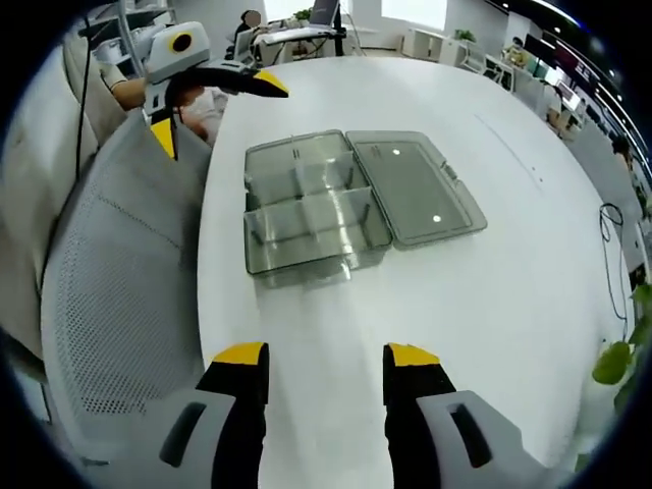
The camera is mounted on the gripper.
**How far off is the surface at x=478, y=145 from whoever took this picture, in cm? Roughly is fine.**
29 centimetres.

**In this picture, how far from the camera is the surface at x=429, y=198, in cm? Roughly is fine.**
20 centimetres.

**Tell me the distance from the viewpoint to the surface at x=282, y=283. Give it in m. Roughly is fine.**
0.20 metres.

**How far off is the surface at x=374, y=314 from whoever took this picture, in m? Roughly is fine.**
0.18 metres.

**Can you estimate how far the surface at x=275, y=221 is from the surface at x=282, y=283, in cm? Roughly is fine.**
6 centimetres.

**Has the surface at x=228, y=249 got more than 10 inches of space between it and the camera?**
No.

